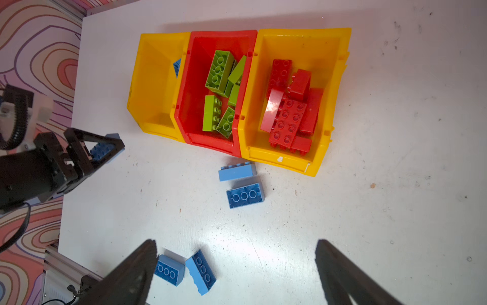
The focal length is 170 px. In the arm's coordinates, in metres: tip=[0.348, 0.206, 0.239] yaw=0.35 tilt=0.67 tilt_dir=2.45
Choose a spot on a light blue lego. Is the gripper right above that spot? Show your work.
Light blue lego: at (170, 269)
Where the gripper would land: (279, 194)
Gap right in the picture ~ -0.225 m
Gap up in the picture ~ -0.151 m
Picture right, in the arm's axes = (cos(yaw), sin(yaw)) = (cos(0.35), sin(0.35)) = (0.939, 0.343)
Picture up, in the arm's axes = (-sin(yaw), cos(yaw)) = (-0.343, 0.939)
Move = gap right * picture right + gap up * picture up = -0.225 * (0.939, 0.343) + (-0.151) * (-0.343, 0.939) = (-0.159, -0.219) m
Goal = tip + move = (0.348, 0.206) + (-0.159, -0.219) = (0.189, -0.013) m
Length of the move = sqrt((-0.159)**2 + (-0.219)**2) = 0.271 m
Lined up (within 0.02 m)? 0.271 >= 0.02, so no
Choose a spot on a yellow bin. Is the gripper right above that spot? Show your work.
Yellow bin: at (317, 49)
Where the gripper would land: (279, 194)
Gap right in the picture ~ 0.065 m
Gap up in the picture ~ 0.198 m
Picture right, in the arm's axes = (cos(yaw), sin(yaw)) = (cos(0.35), sin(0.35)) = (0.939, 0.343)
Picture up, in the arm's axes = (-sin(yaw), cos(yaw)) = (-0.343, 0.939)
Move = gap right * picture right + gap up * picture up = 0.065 * (0.939, 0.343) + 0.198 * (-0.343, 0.939) = (-0.007, 0.208) m
Goal = tip + move = (0.348, 0.206) + (-0.007, 0.208) = (0.341, 0.414) m
Length of the move = sqrt((-0.007)**2 + 0.208**2) = 0.208 m
Lined up (within 0.02 m)? 0.208 >= 0.02, so no
